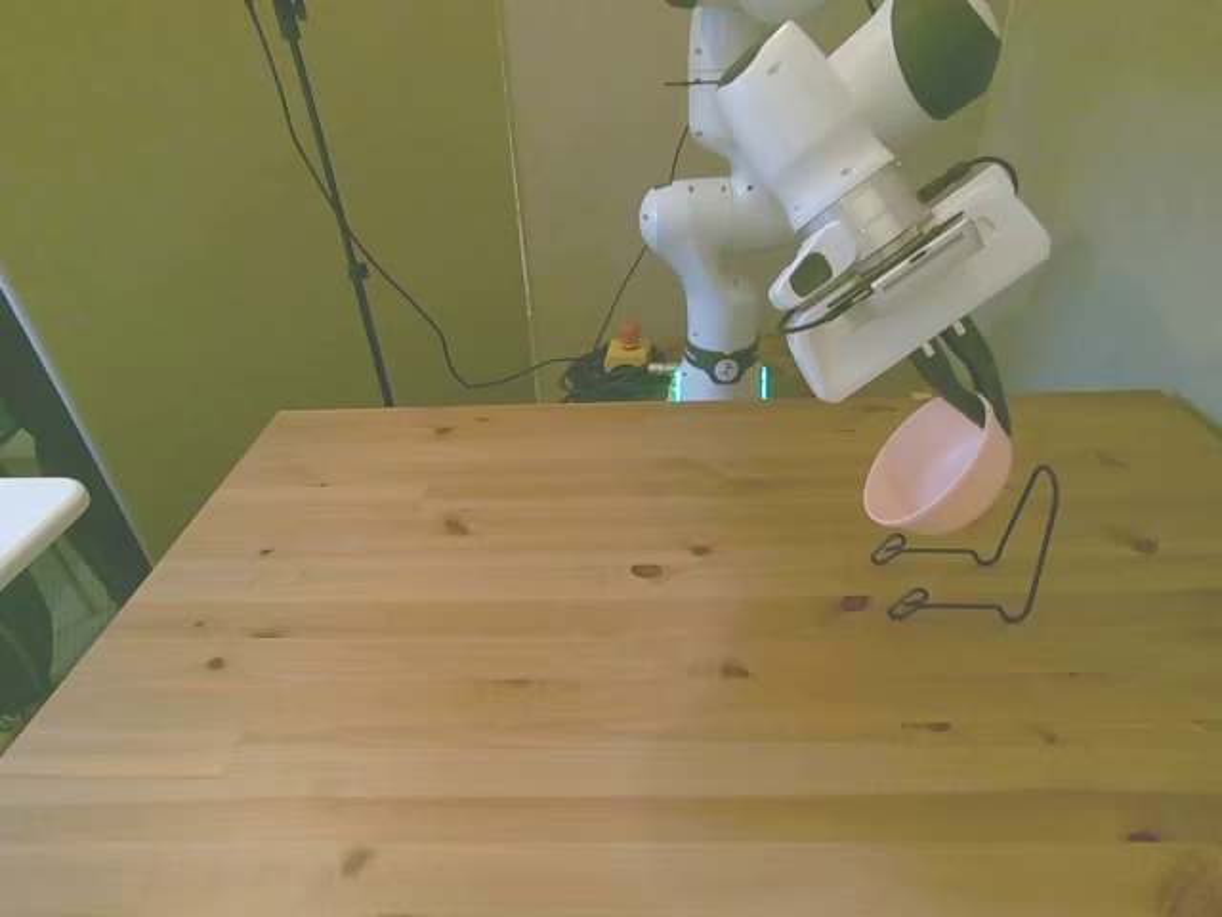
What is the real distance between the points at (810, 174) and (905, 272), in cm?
10.3
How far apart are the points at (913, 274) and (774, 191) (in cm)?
12.0
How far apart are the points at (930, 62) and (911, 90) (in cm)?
2.2
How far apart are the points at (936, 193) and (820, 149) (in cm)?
10.2
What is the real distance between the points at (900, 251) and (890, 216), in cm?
3.2
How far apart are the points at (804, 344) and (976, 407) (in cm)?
14.1
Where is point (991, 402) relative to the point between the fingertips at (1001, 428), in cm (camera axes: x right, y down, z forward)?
-1.4, -2.0, -1.3
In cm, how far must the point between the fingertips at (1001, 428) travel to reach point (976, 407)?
3.2
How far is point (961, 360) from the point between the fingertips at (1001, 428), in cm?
6.6
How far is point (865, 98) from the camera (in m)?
0.569
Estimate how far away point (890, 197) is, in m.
0.529
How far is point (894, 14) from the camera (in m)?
0.548
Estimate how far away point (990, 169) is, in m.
0.555
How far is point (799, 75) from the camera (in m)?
0.521
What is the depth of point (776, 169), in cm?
54.6
